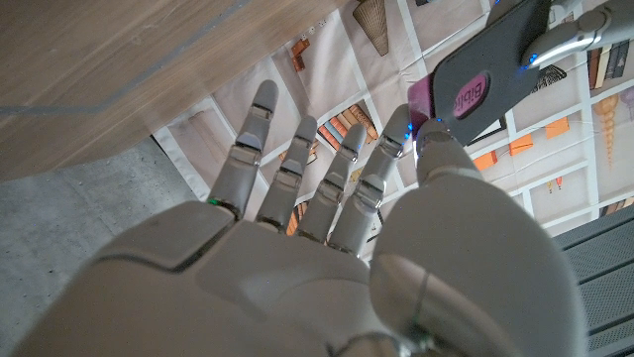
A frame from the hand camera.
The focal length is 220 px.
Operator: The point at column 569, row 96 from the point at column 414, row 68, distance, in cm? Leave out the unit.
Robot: 41.0
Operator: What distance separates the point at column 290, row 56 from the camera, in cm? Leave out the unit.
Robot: 54.6
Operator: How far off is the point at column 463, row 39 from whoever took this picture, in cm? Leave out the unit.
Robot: 53.4
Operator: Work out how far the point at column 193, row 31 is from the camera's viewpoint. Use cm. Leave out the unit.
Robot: 28.8
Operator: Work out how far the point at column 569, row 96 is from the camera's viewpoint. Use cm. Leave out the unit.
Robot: 57.0
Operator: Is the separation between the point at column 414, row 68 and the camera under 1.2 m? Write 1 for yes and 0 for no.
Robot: 1
